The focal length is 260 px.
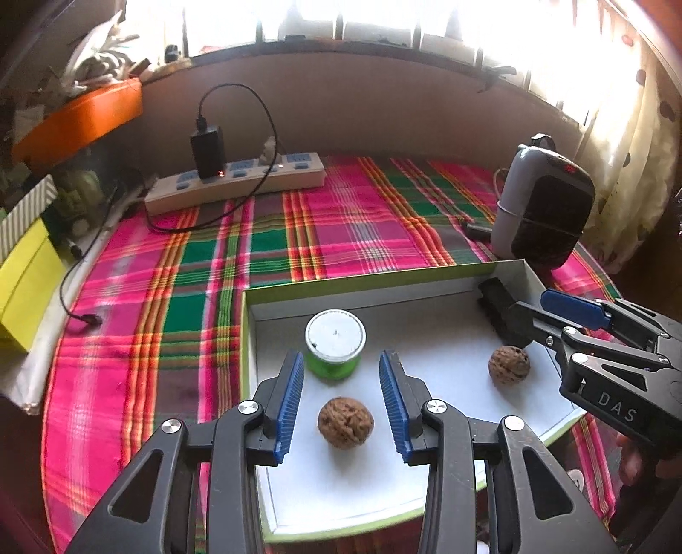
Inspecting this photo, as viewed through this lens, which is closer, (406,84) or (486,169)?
(406,84)

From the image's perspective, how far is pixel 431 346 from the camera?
18.0 centimetres

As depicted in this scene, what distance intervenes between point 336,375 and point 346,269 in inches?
3.93

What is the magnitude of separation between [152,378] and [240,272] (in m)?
0.118

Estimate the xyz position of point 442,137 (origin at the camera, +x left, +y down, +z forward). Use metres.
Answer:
(-0.202, -0.304, 0.433)

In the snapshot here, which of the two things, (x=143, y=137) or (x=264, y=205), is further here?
(x=143, y=137)

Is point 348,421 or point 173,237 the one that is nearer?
point 348,421

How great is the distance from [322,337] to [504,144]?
0.596 meters

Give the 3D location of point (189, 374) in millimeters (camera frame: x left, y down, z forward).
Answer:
(105, 59, 155)

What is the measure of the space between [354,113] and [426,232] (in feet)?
0.936

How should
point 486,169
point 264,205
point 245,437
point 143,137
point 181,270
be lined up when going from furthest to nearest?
1. point 486,169
2. point 143,137
3. point 264,205
4. point 181,270
5. point 245,437

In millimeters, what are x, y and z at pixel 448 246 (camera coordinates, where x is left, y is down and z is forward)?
(-115, -47, 262)

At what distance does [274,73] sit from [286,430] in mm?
485

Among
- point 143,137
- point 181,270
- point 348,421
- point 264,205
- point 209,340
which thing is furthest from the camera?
point 143,137

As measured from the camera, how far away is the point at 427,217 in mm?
296

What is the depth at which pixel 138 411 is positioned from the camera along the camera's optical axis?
0.423 ft

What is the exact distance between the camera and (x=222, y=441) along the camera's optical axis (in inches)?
2.37

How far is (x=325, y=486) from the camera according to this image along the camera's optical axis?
11.6 cm

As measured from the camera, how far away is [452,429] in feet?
0.216

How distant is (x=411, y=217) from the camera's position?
0.296 meters

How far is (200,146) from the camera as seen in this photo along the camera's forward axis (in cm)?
26.4

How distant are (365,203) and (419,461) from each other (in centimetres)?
29.1

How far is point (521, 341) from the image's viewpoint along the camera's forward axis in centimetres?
16.3
